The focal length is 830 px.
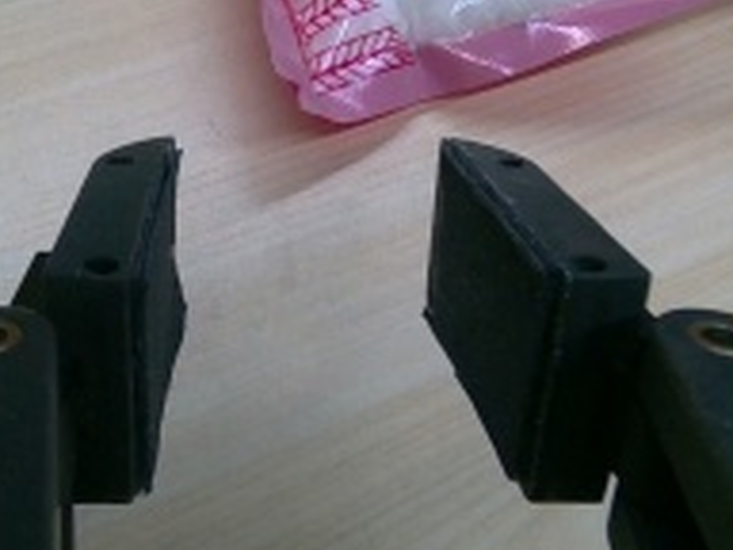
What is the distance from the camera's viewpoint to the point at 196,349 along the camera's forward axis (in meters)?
0.140

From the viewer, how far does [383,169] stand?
163 millimetres

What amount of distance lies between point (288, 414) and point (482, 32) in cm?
8.2

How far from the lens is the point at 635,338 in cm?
8.4

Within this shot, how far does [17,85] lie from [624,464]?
125mm

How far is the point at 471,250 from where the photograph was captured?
0.099 m

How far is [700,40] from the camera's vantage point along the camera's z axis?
197mm

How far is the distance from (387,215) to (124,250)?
8.4 cm

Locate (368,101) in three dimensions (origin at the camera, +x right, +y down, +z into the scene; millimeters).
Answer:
(0, -33, 158)

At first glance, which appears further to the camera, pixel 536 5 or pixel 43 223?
pixel 536 5

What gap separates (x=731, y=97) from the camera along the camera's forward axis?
19.1cm

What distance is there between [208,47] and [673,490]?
0.123 m

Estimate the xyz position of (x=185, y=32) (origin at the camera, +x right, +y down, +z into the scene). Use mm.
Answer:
(-37, -50, 164)

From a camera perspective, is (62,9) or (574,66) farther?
(574,66)

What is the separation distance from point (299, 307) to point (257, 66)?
0.052 m

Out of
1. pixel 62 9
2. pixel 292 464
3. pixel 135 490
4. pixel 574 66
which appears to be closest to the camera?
pixel 135 490

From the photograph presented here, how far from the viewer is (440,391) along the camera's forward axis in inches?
5.84

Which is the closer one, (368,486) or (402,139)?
(368,486)

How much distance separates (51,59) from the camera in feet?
0.506

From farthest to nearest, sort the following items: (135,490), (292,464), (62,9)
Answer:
(62,9), (292,464), (135,490)

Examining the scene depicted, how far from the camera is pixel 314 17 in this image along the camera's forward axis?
6.18 inches

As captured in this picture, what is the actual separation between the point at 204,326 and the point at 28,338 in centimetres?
7.0

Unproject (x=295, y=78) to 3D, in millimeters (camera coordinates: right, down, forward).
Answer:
(-12, -34, 142)
